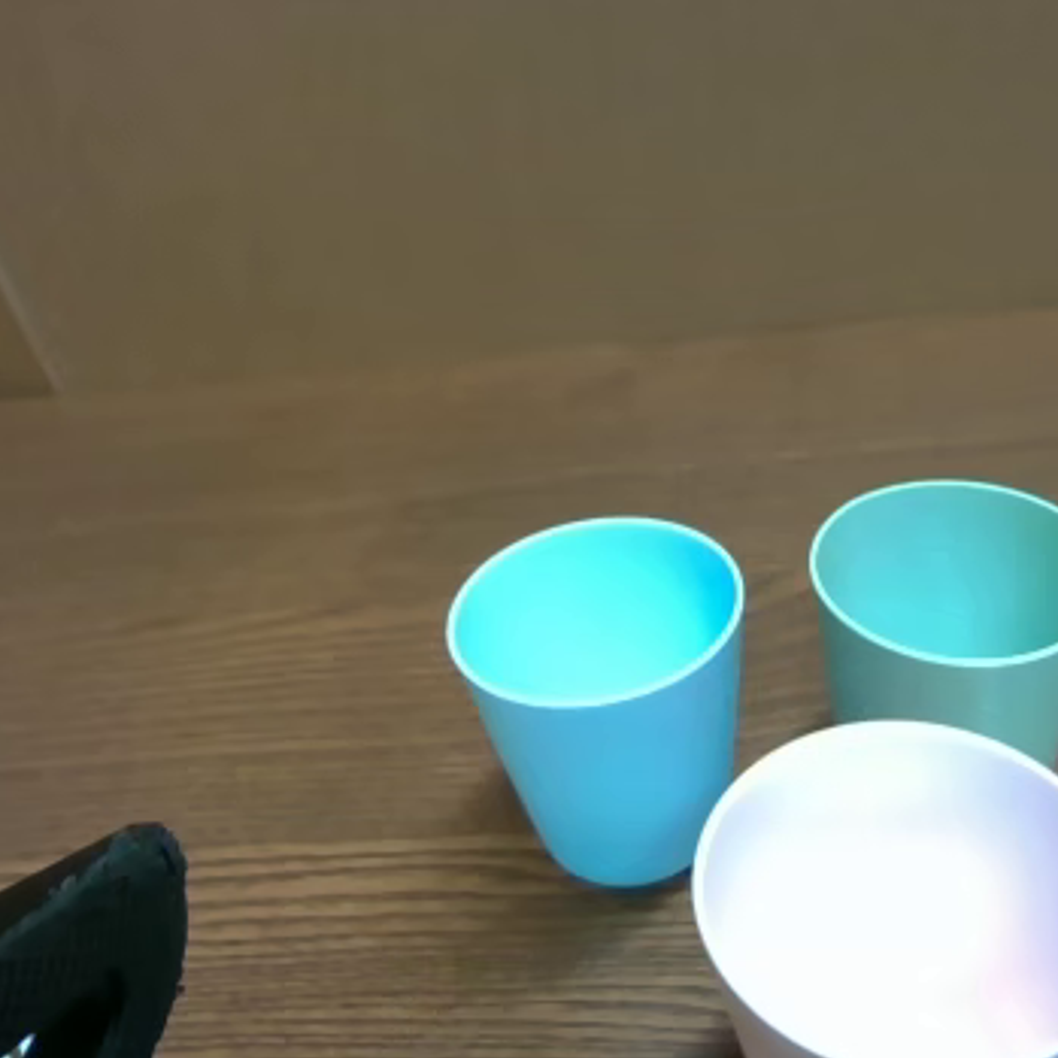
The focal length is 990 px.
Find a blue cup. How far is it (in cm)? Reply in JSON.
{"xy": [595, 613], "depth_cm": 29.0}
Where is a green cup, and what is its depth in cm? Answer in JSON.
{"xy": [965, 580], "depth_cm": 29.4}
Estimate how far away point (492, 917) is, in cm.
27.3
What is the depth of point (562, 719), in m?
0.226
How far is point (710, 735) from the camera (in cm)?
25.0
